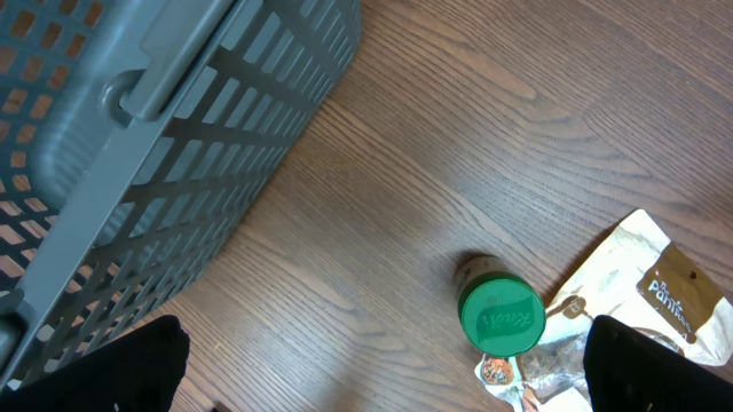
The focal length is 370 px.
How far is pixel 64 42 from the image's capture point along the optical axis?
1.211 ft

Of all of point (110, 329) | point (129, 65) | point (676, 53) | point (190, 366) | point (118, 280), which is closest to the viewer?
point (118, 280)

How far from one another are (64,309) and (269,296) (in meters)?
0.248

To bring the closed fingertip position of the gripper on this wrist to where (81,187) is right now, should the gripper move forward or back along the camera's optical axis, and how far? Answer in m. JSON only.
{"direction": "forward", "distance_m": 0.051}

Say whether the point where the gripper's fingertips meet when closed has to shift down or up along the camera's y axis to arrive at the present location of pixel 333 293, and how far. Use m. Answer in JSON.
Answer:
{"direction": "down", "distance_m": 0.060}

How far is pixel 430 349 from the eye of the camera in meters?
0.393

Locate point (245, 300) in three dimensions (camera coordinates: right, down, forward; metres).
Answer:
(-0.139, 0.105, 0.419)

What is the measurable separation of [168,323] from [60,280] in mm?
98

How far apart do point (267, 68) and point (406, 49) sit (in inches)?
8.45

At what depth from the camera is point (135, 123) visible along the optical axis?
14.1 cm

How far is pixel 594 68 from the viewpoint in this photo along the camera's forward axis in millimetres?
350

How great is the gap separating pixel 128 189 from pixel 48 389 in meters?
0.117

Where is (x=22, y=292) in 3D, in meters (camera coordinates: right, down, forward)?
(-0.145, 0.036, 0.155)

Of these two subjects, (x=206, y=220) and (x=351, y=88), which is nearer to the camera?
(x=206, y=220)

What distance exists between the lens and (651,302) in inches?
13.46

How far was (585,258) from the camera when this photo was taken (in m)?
0.364

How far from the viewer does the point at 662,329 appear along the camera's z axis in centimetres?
34.0

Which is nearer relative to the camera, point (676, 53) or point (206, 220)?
point (206, 220)

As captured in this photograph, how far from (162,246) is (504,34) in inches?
13.73

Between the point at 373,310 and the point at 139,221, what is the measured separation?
10.36 inches

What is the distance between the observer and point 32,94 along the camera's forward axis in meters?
0.372

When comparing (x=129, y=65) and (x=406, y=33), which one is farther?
(x=129, y=65)

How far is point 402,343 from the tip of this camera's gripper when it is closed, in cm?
32.5

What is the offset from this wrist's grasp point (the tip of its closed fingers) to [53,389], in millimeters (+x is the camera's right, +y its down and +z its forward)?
(-51, -4, -35)

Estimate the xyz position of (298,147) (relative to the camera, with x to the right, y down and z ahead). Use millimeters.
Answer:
(-75, -64, 397)

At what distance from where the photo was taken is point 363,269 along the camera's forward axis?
39.7 cm

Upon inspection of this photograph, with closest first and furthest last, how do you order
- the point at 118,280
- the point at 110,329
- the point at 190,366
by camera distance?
the point at 118,280
the point at 110,329
the point at 190,366
